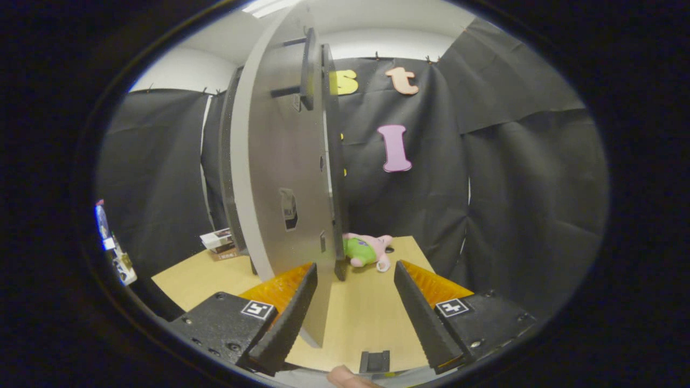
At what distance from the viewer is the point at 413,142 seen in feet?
2.935

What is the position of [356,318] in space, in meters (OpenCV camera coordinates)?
(0.017, 0.358, 0.331)

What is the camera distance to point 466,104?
2.260 feet

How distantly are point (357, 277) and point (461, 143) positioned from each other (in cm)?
96.7

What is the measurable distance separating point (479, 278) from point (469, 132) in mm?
991

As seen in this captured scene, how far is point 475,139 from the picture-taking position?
0.722m

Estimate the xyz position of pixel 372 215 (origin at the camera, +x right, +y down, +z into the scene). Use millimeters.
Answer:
(135, 137, 1021)

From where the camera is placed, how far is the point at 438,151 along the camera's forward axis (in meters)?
0.871

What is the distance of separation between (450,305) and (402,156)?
946 millimetres

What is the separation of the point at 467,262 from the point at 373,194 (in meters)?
0.798

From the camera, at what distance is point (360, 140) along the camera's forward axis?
96.8cm

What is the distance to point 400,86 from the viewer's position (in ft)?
2.782

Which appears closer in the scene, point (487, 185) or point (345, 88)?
point (487, 185)

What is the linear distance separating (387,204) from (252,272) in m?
0.810

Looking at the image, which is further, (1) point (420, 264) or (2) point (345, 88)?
(2) point (345, 88)

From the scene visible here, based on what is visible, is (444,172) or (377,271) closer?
(377,271)

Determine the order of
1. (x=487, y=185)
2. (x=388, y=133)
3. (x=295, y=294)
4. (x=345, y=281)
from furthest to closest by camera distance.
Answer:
(x=388, y=133), (x=487, y=185), (x=345, y=281), (x=295, y=294)

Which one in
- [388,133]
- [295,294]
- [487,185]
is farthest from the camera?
[388,133]

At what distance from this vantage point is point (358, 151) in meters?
0.979

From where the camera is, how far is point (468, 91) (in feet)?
2.055

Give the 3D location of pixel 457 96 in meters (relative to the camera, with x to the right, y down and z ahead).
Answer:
(0.657, -0.692, 0.721)

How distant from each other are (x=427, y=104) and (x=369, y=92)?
0.370 m

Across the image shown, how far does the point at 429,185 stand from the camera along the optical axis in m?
0.915
